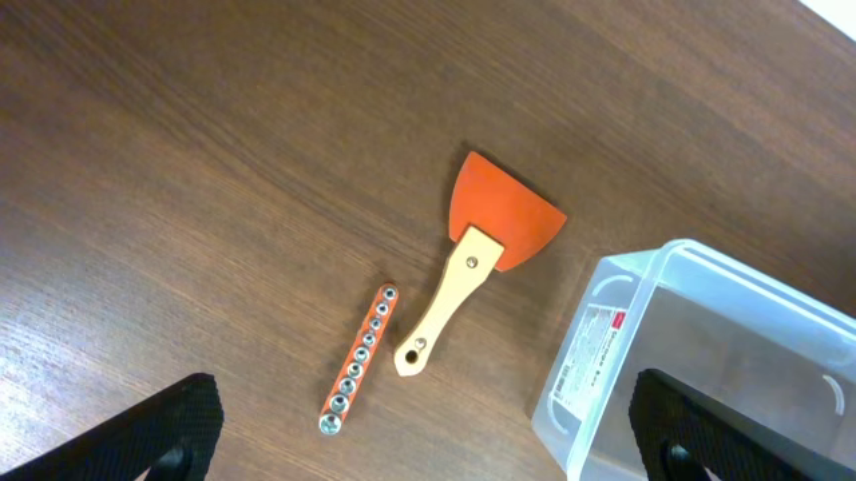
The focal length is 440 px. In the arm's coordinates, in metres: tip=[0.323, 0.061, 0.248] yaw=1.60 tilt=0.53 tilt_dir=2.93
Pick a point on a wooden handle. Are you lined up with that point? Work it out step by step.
Wooden handle: pixel (476, 253)
Spot straight below the gripper: (383, 303)
Error right in the picture ≈ 0.073 m
Error up in the picture ≈ 0.040 m
Picture right, in the arm's axes = (cos(yaw), sin(yaw)) = (cos(1.60), sin(1.60)) = (-0.029, 1.000)
Picture up, in the arm's axes = (-sin(yaw), cos(yaw)) = (-1.000, -0.029)
Move = error right * picture right + error up * picture up = 0.073 * (-0.029, 1.000) + 0.040 * (-1.000, -0.029) = (-0.042, 0.072) m
Goal = tip + move = (0.323, 0.061) + (-0.042, 0.072) = (0.281, 0.133) m
Distance to move = sqrt((-0.042)^2 + 0.072^2) = 0.083 m
Lined up (within 0.02 m)? 0.083 >= 0.02, so no
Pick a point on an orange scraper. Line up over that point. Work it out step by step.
Orange scraper: pixel (506, 222)
Spot straight below the gripper: (383, 303)
Error right in the picture ≈ 0.099 m
Error up in the picture ≈ 0.065 m
Picture right, in the arm's axes = (cos(yaw), sin(yaw)) = (cos(1.60), sin(1.60)) = (-0.029, 1.000)
Picture up, in the arm's axes = (-sin(yaw), cos(yaw)) = (-1.000, -0.029)
Move = error right * picture right + error up * picture up = 0.099 * (-0.029, 1.000) + 0.065 * (-1.000, -0.029) = (-0.068, 0.097) m
Goal = tip + move = (0.323, 0.061) + (-0.068, 0.097) = (0.255, 0.158) m
Distance to move = sqrt((-0.068)^2 + 0.097^2) = 0.118 m
Lined up before moving (within 0.02 m)? 0.118 >= 0.02, so no
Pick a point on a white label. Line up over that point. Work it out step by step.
White label: pixel (578, 388)
Spot straight below the gripper: (383, 303)
Error right in the picture ≈ 0.136 m
Error up in the picture ≈ -0.057 m
Picture right, in the arm's axes = (cos(yaw), sin(yaw)) = (cos(1.60), sin(1.60)) = (-0.029, 1.000)
Picture up, in the arm's axes = (-sin(yaw), cos(yaw)) = (-1.000, -0.029)
Move = error right * picture right + error up * picture up = 0.136 * (-0.029, 1.000) + (-0.057) * (-1.000, -0.029) = (0.053, 0.138) m
Goal = tip + move = (0.323, 0.061) + (0.053, 0.138) = (0.376, 0.199) m
Distance to move = sqrt(0.053^2 + 0.138^2) = 0.148 m
Lined up before moving (within 0.02 m)? 0.148 >= 0.02, so no
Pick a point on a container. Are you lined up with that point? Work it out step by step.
Container: pixel (685, 314)
Spot straight below the gripper: (383, 303)
Error right in the picture ≈ 0.272 m
Error up in the picture ≈ -0.013 m
Picture right, in the arm's axes = (cos(yaw), sin(yaw)) = (cos(1.60), sin(1.60)) = (-0.029, 1.000)
Picture up, in the arm's axes = (-sin(yaw), cos(yaw)) = (-1.000, -0.029)
Move = error right * picture right + error up * picture up = 0.272 * (-0.029, 1.000) + (-0.013) * (-1.000, -0.029) = (0.005, 0.272) m
Goal = tip + move = (0.323, 0.061) + (0.005, 0.272) = (0.328, 0.333) m
Distance to move = sqrt(0.005^2 + 0.272^2) = 0.272 m
Lined up (within 0.02 m)? 0.272 >= 0.02, so no
